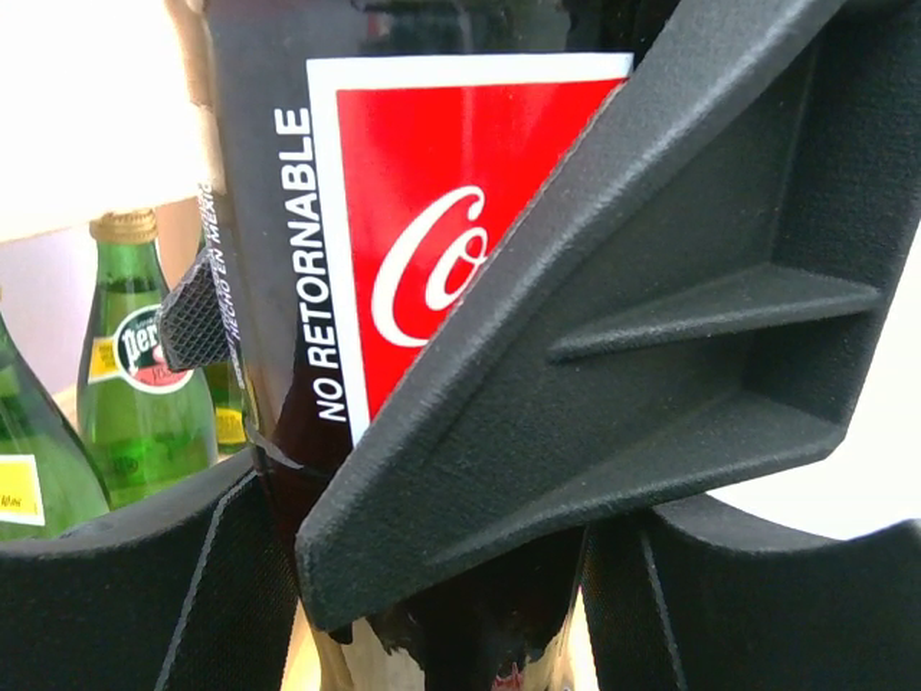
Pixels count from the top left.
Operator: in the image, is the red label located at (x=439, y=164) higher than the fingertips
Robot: Yes
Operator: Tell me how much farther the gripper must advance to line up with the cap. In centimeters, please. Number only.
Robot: 13.0
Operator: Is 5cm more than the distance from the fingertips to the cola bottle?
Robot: No
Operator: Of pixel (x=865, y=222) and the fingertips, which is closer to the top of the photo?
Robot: Pixel (x=865, y=222)
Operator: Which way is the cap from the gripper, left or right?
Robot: left
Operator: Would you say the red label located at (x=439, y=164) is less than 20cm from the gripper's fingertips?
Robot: Yes
